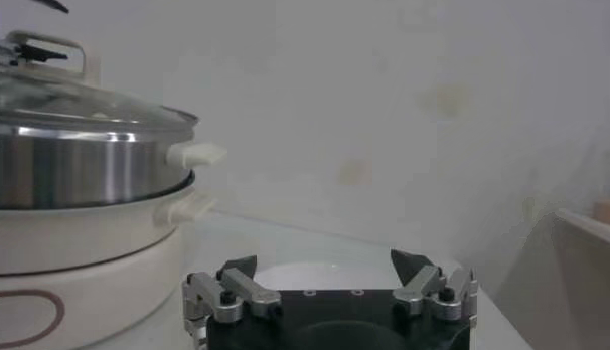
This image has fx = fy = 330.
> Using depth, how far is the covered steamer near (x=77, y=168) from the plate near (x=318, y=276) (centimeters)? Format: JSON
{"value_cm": 34.5}
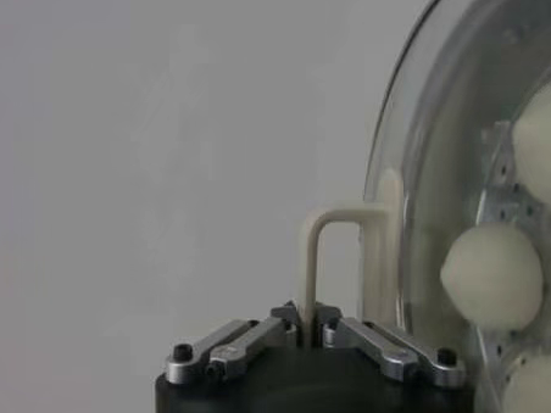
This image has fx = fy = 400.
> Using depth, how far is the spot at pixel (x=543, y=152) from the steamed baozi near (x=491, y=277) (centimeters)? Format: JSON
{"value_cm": 9.8}
